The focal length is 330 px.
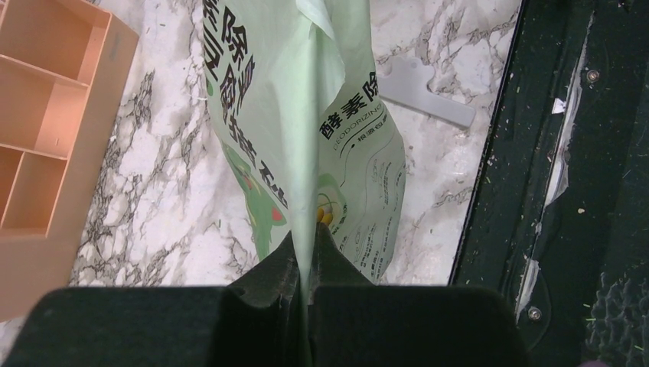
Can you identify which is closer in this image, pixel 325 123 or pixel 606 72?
pixel 325 123

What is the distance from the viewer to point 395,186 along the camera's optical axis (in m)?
0.24

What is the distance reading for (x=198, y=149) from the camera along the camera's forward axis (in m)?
0.37

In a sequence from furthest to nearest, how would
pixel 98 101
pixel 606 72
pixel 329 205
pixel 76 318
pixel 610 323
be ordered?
pixel 98 101, pixel 606 72, pixel 610 323, pixel 329 205, pixel 76 318

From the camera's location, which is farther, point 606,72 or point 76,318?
point 606,72

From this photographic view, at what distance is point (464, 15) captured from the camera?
349 millimetres

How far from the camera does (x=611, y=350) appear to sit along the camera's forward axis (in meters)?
0.30

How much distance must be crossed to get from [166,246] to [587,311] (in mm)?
427

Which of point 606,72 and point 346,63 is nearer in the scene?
point 346,63

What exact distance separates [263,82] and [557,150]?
32.2 centimetres

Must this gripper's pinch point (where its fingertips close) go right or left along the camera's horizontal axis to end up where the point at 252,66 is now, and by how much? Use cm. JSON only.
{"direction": "left", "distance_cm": 2.4}

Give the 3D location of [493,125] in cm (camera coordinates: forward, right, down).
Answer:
(33.6, 16.9, -6.3)

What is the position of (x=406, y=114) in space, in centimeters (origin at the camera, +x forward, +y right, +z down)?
(34.6, 8.3, -7.6)

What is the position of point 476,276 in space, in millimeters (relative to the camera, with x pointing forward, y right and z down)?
(325, 146, 88)

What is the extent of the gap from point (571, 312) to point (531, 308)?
3.6 cm

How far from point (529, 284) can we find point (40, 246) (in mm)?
483

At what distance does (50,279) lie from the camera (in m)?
0.35

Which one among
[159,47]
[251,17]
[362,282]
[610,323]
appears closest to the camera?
[362,282]

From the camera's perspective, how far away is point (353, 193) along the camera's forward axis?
0.19 meters

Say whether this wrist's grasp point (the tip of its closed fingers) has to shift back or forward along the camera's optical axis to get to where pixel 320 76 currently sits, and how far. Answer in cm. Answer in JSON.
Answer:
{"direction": "back", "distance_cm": 3.9}

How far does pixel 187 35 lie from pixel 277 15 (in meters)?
0.33

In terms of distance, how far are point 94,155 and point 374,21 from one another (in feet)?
1.13

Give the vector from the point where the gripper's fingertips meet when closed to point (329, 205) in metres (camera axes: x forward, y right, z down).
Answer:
(0.014, 0.008, -0.010)

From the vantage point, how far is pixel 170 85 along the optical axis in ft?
1.24

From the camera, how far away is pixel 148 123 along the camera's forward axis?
377 mm

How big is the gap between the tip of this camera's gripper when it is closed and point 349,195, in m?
0.04

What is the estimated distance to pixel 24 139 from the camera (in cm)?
34.9
